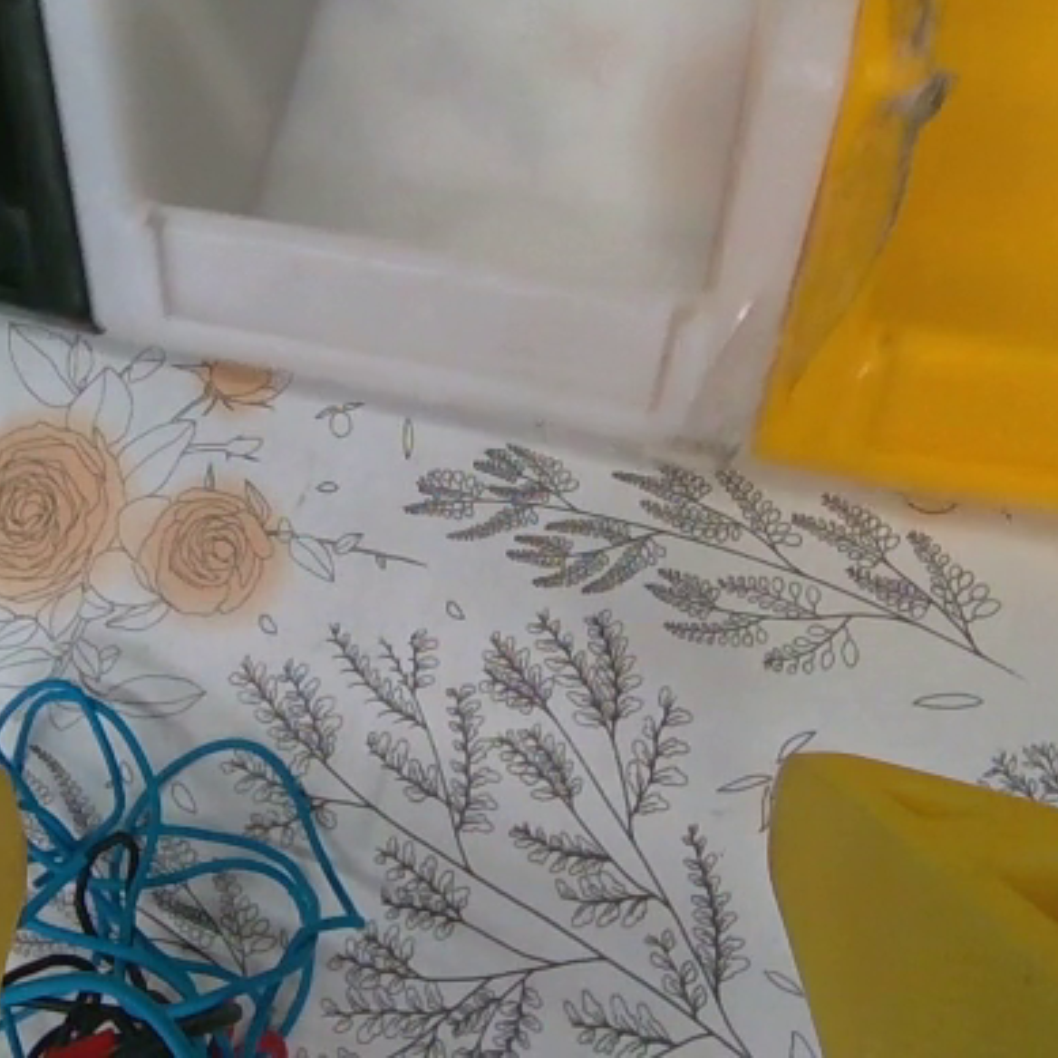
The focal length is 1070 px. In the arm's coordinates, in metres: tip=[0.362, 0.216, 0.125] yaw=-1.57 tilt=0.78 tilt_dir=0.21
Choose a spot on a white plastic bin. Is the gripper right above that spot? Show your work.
White plastic bin: pixel (450, 50)
Where the gripper would land: (513, 779)
Gap right in the image: about -0.005 m
Gap up in the image: about 0.153 m
Image right, in the arm's axes = (cos(yaw), sin(yaw)) = (cos(-1.57), sin(-1.57)) = (0.001, -1.000)
Image up, in the arm's axes = (-sin(yaw), cos(yaw)) = (1.000, 0.001)
Move = gap right * image right + gap up * image up = -0.005 * (0.001, -1.000) + 0.153 * (1.000, 0.001) = (0.153, 0.005) m
Goal = tip + move = (0.362, 0.216) + (0.153, 0.005) = (0.515, 0.221) m
Distance to move = sqrt(0.153^2 + 0.005^2) = 0.153 m
Lined up (within 0.02 m)? 0.153 >= 0.02, so no
